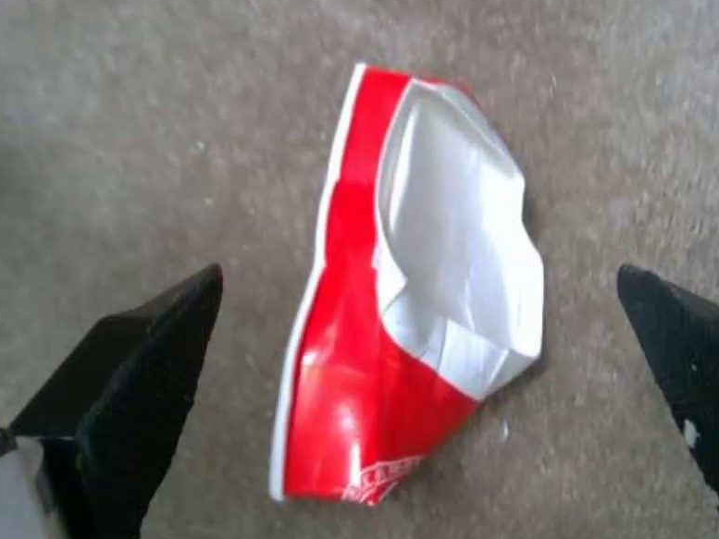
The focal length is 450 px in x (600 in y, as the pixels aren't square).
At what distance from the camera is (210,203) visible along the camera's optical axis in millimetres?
257

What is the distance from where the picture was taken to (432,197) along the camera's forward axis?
168 millimetres

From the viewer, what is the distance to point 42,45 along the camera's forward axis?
1.090ft

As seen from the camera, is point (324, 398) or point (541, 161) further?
point (541, 161)

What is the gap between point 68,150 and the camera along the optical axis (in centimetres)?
29.2

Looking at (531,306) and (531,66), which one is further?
(531,66)

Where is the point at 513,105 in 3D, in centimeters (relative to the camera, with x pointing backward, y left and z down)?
(-23.8, -8.2, -6.6)

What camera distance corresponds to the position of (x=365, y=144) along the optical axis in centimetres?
21.9

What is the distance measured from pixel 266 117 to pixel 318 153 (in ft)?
0.133

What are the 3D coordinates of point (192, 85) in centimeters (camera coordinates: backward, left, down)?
(-28.8, 10.5, -8.7)

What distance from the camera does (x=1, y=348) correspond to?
0.253 m

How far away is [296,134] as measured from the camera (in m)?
0.261

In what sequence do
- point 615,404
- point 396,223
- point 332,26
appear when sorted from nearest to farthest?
point 396,223, point 615,404, point 332,26

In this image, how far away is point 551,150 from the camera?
8.87 inches

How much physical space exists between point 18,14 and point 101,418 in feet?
1.272

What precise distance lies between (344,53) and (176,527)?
0.211m

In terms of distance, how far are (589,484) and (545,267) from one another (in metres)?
0.073

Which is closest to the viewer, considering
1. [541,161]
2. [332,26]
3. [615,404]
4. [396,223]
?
[396,223]

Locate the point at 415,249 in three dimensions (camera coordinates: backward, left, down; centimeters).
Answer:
(-15.7, -2.0, -0.5)

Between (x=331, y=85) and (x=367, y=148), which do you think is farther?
(x=331, y=85)

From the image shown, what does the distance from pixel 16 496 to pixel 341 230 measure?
15.4cm

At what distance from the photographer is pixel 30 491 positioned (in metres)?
0.064

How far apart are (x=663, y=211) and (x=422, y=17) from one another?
0.508ft
